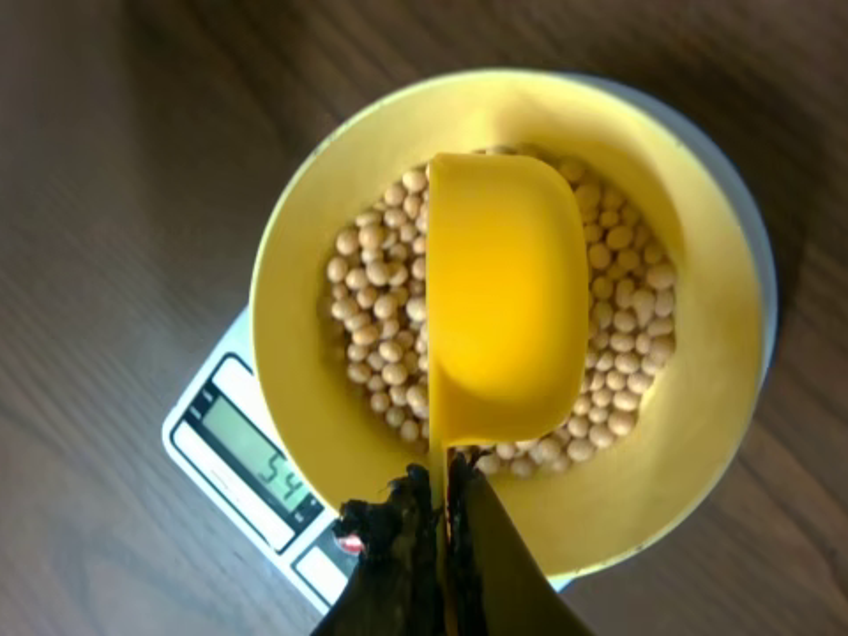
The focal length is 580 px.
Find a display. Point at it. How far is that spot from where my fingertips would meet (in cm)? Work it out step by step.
Where the fingertips would meet: at (422, 525), depth: about 9.5 cm
Display: at (235, 431), depth: about 22.5 cm
Ahead = object depth - fingertip depth = 22.5 - 9.5 = 13.0 cm
Right of the fingertips: about -7.4 cm
Down from the fingertips: about 1.1 cm
Straight-line distance = sqrt(ahead^2 + right^2 + down^2) = sqrt(13.0^2 + (-7.4)^2 + 1.1^2) = 15.0 cm
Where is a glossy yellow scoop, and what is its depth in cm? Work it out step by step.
Pixel: (506, 272)
Edge pixels: (507, 156), (507, 440)
Size in the image = 440 - 156 = 284 px
Physical size: about 5.3 cm
Depth = focal length * physical size / size in the image = 580 * 5.3 / 284 = 10.8 cm
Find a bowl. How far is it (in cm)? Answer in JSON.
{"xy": [592, 513], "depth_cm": 14.6}
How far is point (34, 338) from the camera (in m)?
0.266
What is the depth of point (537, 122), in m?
0.142
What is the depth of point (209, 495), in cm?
23.5
